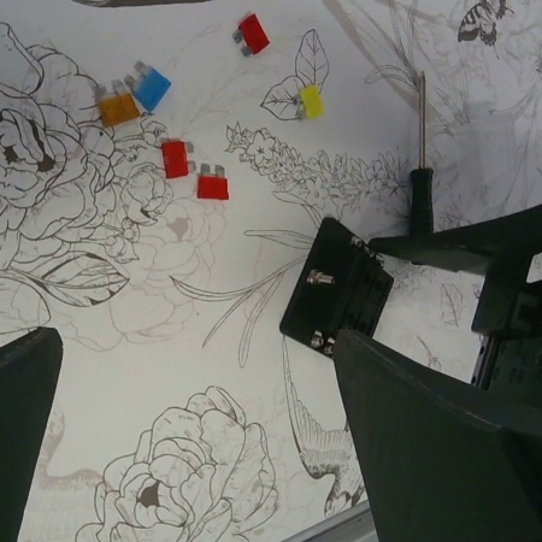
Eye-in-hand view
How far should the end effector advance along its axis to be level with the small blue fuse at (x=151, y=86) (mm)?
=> The small blue fuse at (x=151, y=86) is 147 mm ahead.
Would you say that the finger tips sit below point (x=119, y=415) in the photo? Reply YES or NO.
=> NO.
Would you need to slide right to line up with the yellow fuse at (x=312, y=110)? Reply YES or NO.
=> YES
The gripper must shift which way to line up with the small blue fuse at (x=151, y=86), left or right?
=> From what I can see, left.
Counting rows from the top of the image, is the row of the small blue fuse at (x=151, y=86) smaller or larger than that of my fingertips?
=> The row number is smaller for the small blue fuse at (x=151, y=86).
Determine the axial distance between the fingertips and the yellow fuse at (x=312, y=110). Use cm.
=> About 19.2 cm along the axis.
